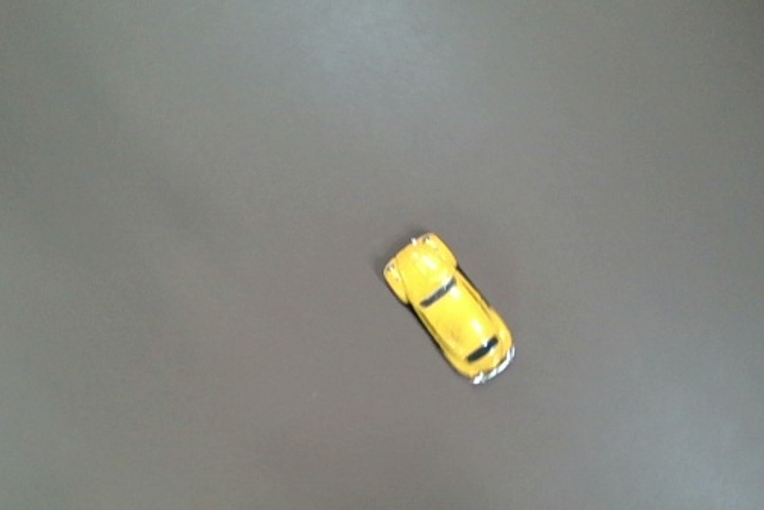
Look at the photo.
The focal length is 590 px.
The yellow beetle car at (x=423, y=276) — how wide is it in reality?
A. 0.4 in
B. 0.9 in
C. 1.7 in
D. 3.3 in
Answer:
C
